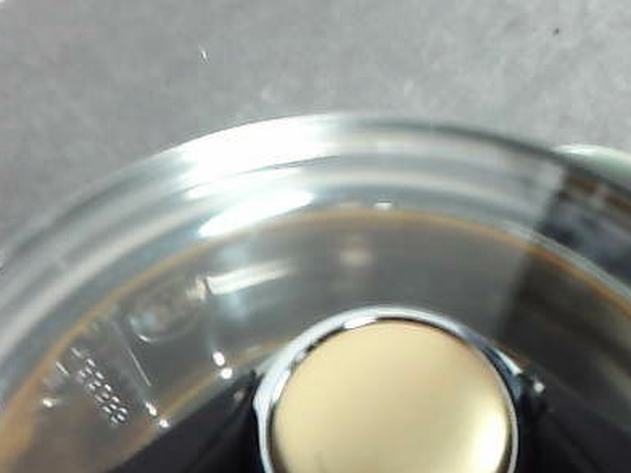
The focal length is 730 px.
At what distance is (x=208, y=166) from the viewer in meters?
0.214

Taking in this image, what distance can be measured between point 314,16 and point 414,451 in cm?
42.0

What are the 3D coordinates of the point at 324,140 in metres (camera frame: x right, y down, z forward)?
(0.003, -0.028, 0.217)

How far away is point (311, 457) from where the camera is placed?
105 mm

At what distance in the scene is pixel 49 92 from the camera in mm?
456

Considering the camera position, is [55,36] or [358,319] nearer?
[358,319]

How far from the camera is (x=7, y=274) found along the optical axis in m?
0.196

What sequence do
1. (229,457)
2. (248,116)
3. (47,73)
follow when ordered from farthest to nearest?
1. (47,73)
2. (248,116)
3. (229,457)

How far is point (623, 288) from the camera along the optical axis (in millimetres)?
189

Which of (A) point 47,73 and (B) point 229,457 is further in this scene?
(A) point 47,73

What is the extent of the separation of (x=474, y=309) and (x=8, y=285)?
124 mm

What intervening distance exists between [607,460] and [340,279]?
13.0cm

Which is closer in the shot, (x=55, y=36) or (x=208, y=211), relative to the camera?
(x=208, y=211)

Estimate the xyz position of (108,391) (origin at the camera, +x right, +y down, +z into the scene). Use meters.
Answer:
(-0.054, 0.041, 0.199)

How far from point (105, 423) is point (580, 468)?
0.459 feet

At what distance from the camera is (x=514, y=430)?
0.108 m

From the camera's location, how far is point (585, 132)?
414mm

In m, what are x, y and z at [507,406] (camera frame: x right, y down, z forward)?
(0.029, 0.026, 0.109)

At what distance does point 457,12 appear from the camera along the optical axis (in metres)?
0.481

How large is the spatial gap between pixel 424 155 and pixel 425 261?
0.031m

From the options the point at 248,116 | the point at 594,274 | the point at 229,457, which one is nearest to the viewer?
the point at 229,457

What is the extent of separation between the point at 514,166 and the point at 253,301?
0.085 meters

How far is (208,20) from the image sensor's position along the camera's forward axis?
1.602 ft
